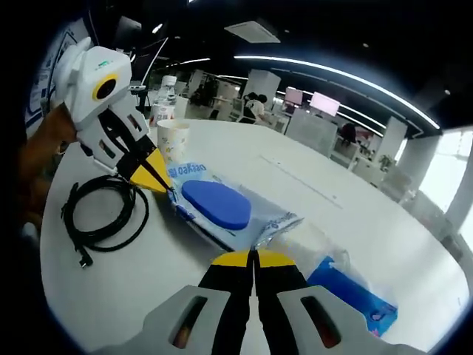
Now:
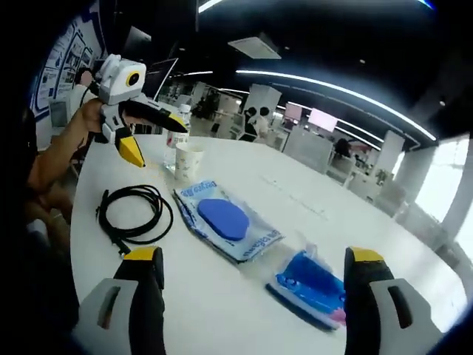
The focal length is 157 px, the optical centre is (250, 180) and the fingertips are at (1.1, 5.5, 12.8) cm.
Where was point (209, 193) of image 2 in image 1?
[197, 176]
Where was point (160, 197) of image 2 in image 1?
[134, 186]
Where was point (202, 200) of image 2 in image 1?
[187, 180]
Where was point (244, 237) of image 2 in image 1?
[248, 224]
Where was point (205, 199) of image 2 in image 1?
[191, 180]
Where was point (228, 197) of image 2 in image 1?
[220, 181]
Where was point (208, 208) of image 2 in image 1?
[196, 191]
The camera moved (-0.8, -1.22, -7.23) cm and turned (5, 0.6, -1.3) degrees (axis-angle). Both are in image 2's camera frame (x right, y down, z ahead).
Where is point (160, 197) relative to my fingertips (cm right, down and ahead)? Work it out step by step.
Match in image 1: (134, 186)
Lens distortion: too large to triangulate
Estimated depth ≈ 26.0 cm
Right of the camera ≈ -17.0 cm
Down from the camera ≈ 3.1 cm
From the fingertips = (right, down, depth) - fingertips = (-17.0, 3.1, 26.0) - (1.1, 5.5, 12.8) = (-18.1, -2.4, 13.2) cm
Between the fingers? no
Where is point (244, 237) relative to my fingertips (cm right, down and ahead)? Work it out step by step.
Match in image 1: (248, 224)
Lens distortion: small
With the camera's turn undone = (248, 224) rotated by (-5, -0.6, 1.3) degrees = (245, 239)
Shift in y = 239 - 237 = 2 px, too small to triangulate
Estimated depth ≈ 25.2 cm
Right of the camera ≈ -0.9 cm
Down from the camera ≈ 9.5 cm
From the fingertips = (right, down, depth) - fingertips = (-0.9, 9.5, 25.2) - (1.1, 5.5, 12.8) = (-2.0, 4.0, 12.4) cm
Between the fingers? no
